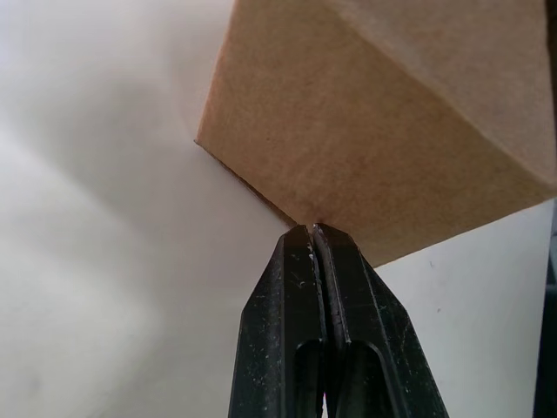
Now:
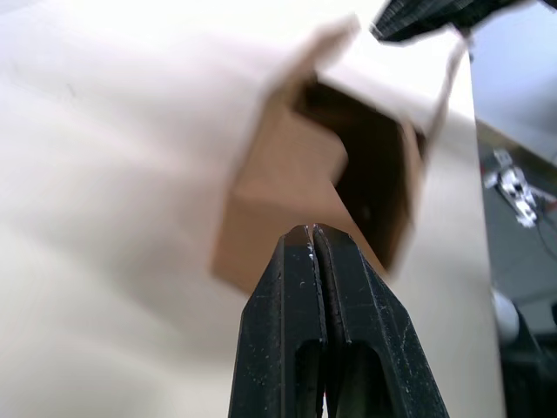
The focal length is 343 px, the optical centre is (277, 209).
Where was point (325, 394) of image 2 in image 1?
on the gripper
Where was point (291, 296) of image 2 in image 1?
on the gripper
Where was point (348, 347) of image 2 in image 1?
on the gripper
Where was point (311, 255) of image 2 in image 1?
on the gripper
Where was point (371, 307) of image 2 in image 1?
on the gripper
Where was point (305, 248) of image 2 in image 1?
on the gripper
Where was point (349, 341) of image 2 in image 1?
on the gripper
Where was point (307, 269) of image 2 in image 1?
on the gripper
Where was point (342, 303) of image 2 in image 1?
on the gripper
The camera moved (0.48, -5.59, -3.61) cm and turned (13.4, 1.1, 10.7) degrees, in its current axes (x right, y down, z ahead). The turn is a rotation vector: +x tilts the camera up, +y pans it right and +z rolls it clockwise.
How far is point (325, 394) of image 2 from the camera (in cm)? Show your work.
Same point in image 1: it moves with the camera, so can't triangulate
Estimated depth ~ 6.3 cm
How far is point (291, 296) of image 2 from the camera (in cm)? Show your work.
Same point in image 1: it moves with the camera, so can't triangulate
Estimated depth ~ 6.3 cm
